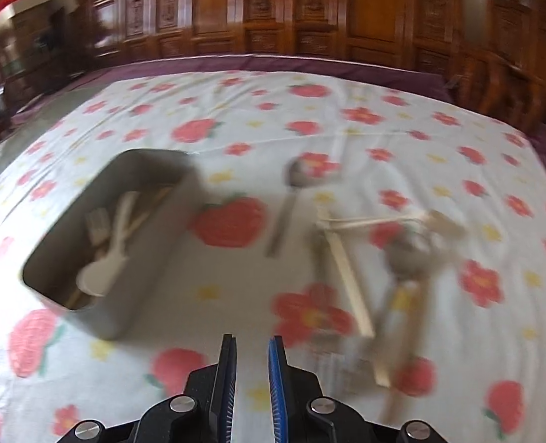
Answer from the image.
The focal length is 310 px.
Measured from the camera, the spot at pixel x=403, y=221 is 0.313m away.
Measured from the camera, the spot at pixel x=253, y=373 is 0.207m away.
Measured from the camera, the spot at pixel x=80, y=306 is 0.247m away.
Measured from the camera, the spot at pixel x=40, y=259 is 0.244m away.
